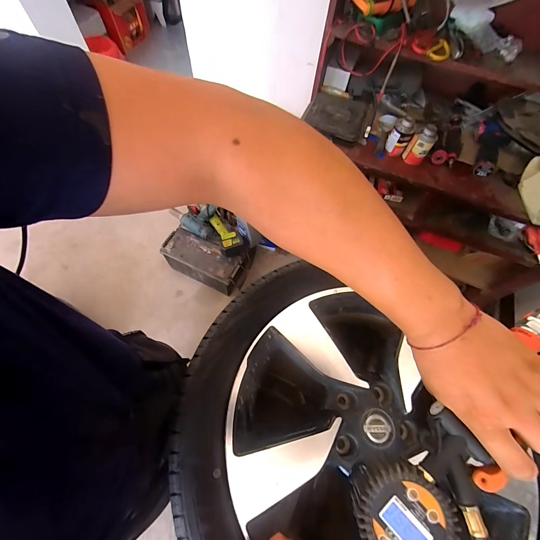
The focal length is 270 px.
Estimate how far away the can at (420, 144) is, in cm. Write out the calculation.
Opposite edges: (434, 125), (407, 164)
True size ~ 14.6 cm
Apparent size = sqrt((434 - 407)**2 + (164 - 125)**2) = 47 px
Depth = focal length * true size / apparent size = 270 * 14.6 / 47 = 83.9 cm
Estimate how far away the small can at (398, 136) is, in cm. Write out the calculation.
Opposite edges: (410, 117), (389, 156)
True size ~ 13.8 cm
Apparent size = sqrt((410 - 389)**2 + (156 - 117)**2) = 44 px
Depth = focal length * true size / apparent size = 270 * 13.8 / 44 = 84.7 cm
